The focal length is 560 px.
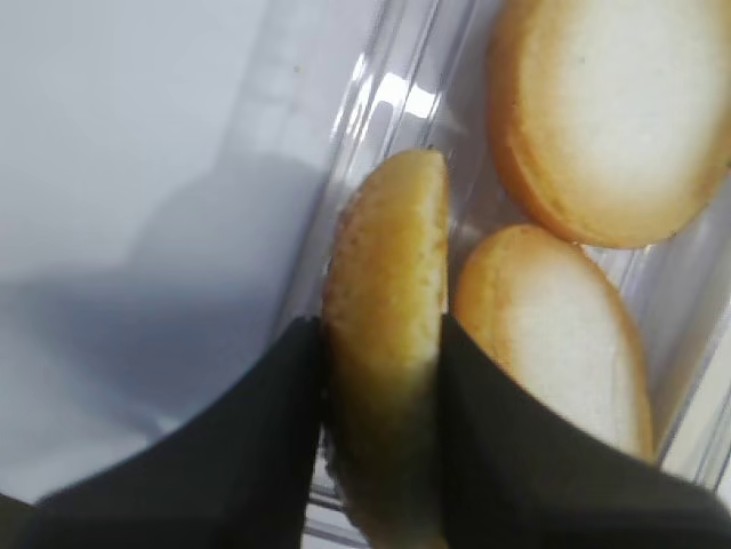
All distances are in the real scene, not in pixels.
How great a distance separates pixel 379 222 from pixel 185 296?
112 millimetres

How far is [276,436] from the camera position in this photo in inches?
2.88

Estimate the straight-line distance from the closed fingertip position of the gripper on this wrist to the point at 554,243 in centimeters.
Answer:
7.8

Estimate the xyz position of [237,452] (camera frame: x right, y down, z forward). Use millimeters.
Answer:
(-16, 24, 68)

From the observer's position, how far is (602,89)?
156mm

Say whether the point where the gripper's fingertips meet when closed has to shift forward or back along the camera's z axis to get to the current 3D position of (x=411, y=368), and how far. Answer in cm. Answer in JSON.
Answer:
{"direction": "back", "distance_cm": 2.6}

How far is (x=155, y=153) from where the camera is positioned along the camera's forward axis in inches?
7.53

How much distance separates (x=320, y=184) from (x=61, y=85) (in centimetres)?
9.1

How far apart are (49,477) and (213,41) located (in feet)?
0.528

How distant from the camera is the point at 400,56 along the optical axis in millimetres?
193

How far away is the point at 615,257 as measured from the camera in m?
0.203

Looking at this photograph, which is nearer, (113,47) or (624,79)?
(624,79)

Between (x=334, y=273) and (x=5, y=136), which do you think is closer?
(x=334, y=273)

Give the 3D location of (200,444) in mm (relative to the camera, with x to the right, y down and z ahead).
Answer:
(-21, 24, 70)

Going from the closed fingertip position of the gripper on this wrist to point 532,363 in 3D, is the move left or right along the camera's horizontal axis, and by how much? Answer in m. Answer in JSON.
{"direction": "right", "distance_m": 0.043}

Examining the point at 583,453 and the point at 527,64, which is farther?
the point at 527,64

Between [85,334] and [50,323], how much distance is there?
0.47 inches

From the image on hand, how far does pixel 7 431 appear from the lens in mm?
195

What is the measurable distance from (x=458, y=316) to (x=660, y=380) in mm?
97

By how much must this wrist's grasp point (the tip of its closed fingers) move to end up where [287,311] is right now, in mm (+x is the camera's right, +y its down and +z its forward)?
(-29, -6, 77)

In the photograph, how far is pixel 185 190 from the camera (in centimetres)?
19.3

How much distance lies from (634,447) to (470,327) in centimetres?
7.8

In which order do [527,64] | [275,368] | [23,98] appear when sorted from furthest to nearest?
[23,98] > [527,64] > [275,368]

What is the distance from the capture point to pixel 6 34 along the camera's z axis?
18.5 cm

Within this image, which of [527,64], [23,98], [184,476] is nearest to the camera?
[184,476]

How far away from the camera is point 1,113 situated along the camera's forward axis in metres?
0.187

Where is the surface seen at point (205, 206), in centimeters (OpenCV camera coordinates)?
(-5.6, -1.4, 19.4)
